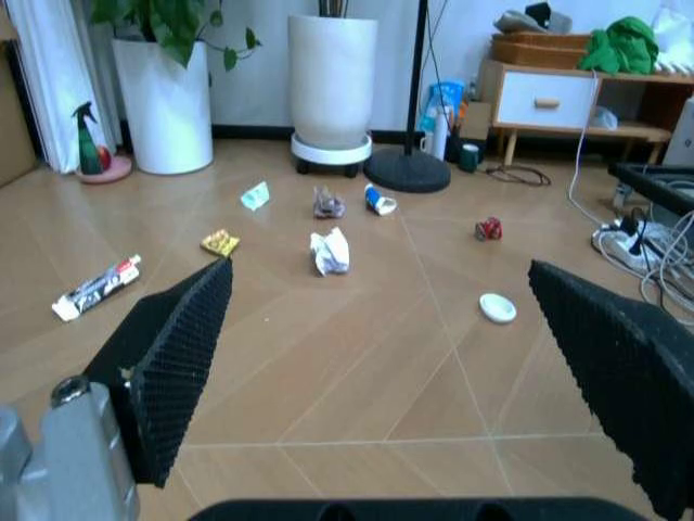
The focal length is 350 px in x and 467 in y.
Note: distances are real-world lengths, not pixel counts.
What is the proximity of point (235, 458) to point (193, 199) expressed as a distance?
0.991 m

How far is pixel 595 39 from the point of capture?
181.2 cm

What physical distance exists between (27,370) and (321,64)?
1.195 meters

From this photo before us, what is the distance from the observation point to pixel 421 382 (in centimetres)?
76.3

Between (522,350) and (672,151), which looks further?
(672,151)

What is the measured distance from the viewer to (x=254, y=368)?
0.771 metres

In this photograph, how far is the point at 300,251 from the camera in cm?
114.4

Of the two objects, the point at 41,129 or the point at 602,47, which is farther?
the point at 602,47

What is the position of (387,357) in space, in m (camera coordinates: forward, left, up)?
(0.812, -0.101, -0.167)

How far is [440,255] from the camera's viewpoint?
1.163 metres

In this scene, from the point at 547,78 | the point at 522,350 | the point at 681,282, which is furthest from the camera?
the point at 547,78

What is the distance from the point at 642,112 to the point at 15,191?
125.78 inches

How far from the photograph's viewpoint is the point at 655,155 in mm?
1878

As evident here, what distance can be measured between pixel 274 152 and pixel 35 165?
106.2cm

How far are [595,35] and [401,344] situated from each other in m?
1.854

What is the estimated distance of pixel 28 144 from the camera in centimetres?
149.3

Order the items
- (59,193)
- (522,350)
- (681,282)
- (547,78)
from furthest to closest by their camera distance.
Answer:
(547,78)
(59,193)
(681,282)
(522,350)

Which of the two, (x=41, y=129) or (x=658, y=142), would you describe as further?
(x=658, y=142)

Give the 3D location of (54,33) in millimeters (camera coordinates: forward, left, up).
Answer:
(1376, 1150, 679)

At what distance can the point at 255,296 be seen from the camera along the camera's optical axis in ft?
3.125

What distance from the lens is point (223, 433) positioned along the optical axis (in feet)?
2.128

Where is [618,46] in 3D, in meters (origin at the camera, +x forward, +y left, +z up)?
(1.767, -1.399, 0.822)

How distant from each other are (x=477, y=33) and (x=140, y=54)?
166.8 cm
